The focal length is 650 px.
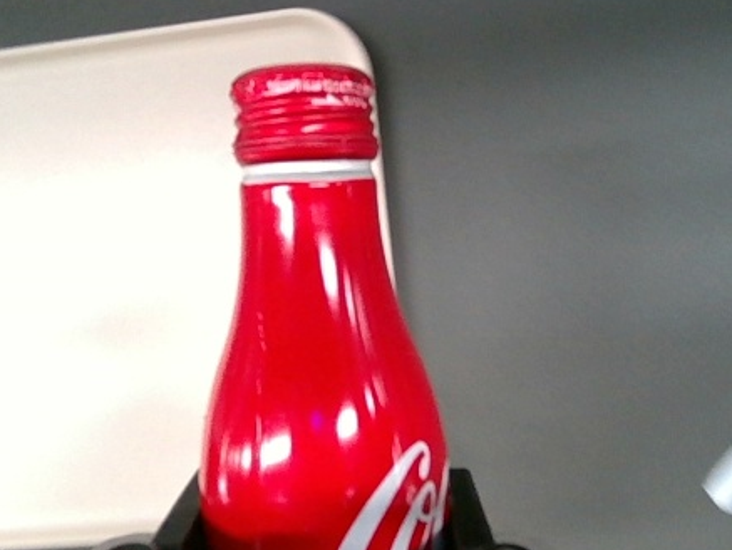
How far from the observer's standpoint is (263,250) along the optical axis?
0.123m

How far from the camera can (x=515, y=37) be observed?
30.8 centimetres

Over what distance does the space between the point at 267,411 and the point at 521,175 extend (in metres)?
0.233

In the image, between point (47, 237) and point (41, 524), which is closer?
point (47, 237)

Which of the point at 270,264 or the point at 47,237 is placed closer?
the point at 270,264

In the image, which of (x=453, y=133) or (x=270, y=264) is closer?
(x=270, y=264)

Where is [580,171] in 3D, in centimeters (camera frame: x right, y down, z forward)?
(10.5, -5.1, 31.7)

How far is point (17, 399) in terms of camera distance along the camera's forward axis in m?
0.351

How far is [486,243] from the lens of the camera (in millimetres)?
325

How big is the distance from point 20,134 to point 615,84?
297 millimetres

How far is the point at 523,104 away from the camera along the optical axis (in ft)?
1.028

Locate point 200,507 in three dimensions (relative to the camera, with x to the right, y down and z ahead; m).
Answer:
(-0.033, 0.047, 0.129)

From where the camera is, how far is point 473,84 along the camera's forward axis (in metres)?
0.313

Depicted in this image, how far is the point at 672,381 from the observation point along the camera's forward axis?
0.331 meters

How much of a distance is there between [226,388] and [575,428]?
26.0 centimetres

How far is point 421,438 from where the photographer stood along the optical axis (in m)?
0.124

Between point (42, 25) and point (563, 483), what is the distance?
0.356 metres

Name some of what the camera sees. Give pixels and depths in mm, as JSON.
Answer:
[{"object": "bottle", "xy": [322, 428], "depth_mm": 117}, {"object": "cream tray", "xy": [24, 294], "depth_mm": 341}]
